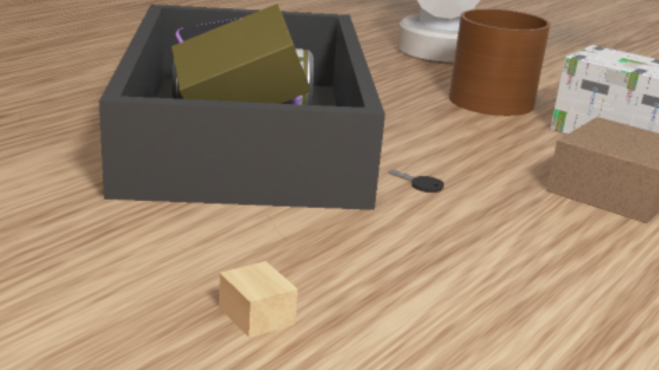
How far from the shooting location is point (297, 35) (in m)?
0.879

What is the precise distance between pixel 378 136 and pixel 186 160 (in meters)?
0.138

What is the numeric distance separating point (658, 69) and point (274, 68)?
0.369 m

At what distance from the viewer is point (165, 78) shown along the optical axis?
0.888 meters

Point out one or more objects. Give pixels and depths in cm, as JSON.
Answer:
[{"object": "mug", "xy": [498, 61], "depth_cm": 84.4}, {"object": "box", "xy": [634, 93], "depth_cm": 78.0}, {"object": "key", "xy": [421, 182], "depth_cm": 69.1}]

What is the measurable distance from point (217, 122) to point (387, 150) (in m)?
0.199

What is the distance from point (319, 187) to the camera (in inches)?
24.95

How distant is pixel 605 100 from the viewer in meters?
0.798

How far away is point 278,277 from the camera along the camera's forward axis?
49.5cm

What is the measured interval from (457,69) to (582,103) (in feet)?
0.431

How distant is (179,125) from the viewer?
0.607 metres

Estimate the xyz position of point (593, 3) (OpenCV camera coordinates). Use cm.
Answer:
(41.9, -28.8, 140.9)

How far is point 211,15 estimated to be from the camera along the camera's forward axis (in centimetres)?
86.5

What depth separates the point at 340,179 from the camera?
0.632m

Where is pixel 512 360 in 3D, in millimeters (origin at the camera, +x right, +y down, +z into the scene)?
(102, 98, 478)
